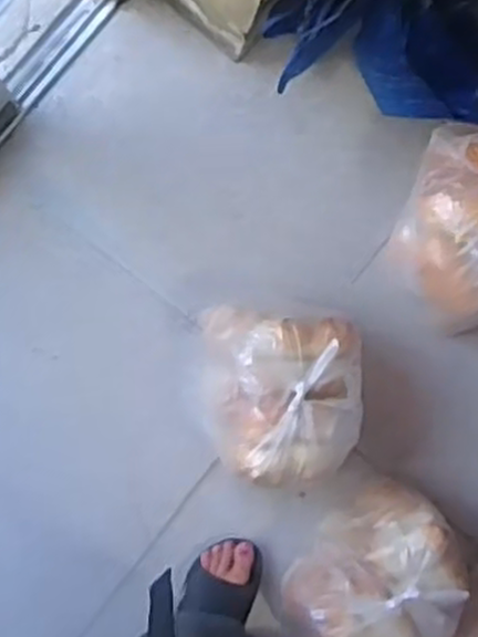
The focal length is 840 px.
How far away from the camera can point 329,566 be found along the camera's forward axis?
105.4 cm

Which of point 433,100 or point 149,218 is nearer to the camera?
point 433,100

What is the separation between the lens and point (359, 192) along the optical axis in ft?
3.708

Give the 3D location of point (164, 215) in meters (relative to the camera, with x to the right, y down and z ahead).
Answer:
(-0.099, -0.141, 1.154)

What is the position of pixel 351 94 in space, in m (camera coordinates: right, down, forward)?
(0.149, -0.298, 1.096)

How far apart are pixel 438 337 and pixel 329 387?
0.794ft

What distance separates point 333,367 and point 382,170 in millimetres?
301

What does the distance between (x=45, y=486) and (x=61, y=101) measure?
1.688ft

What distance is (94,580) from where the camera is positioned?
3.879 feet

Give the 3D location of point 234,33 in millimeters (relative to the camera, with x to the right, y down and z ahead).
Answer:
(-5, -362, 1064)

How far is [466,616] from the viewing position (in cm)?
104.4

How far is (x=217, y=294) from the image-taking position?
3.813ft

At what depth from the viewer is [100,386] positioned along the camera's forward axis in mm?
1178

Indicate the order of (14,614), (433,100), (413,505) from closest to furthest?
(433,100)
(413,505)
(14,614)

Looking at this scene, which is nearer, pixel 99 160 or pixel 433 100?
pixel 433 100

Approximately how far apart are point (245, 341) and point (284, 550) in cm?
32.6

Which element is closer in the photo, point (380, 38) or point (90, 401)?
point (380, 38)

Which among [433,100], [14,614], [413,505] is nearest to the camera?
[433,100]

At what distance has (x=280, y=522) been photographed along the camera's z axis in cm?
115.7

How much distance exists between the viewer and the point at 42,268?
1.146 meters

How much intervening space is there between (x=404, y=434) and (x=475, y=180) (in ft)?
1.253

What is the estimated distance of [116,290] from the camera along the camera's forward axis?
1164 millimetres

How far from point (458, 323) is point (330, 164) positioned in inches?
10.80
